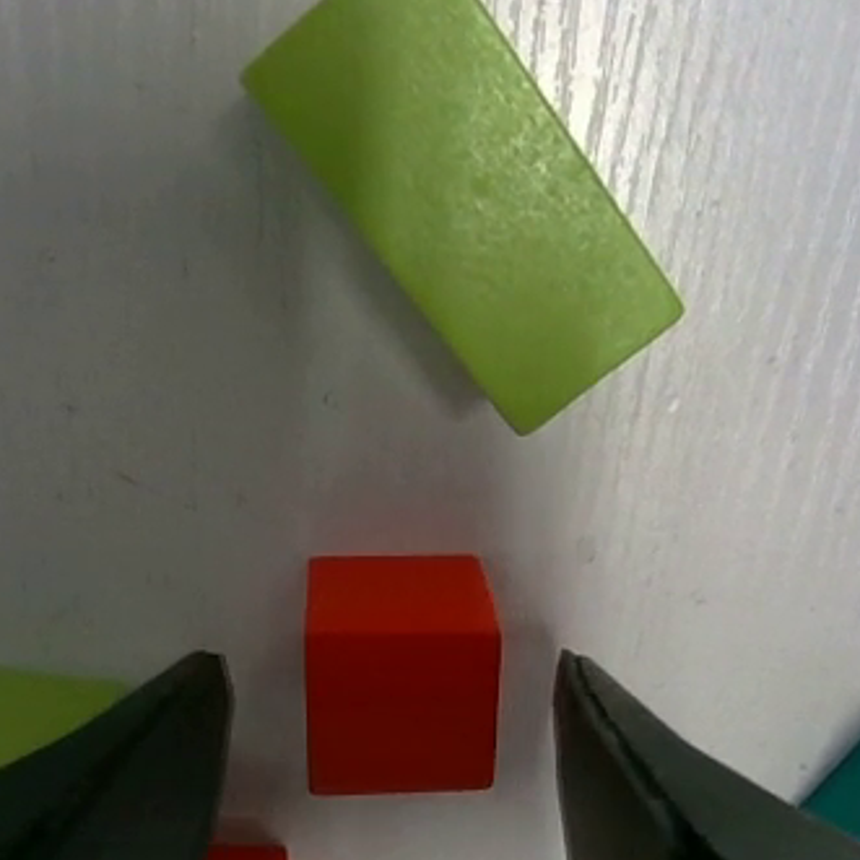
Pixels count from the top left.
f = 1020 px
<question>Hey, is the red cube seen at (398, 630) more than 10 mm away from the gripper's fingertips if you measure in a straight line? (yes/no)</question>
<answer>Yes</answer>
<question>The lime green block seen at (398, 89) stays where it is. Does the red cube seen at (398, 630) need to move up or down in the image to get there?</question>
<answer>Up</answer>
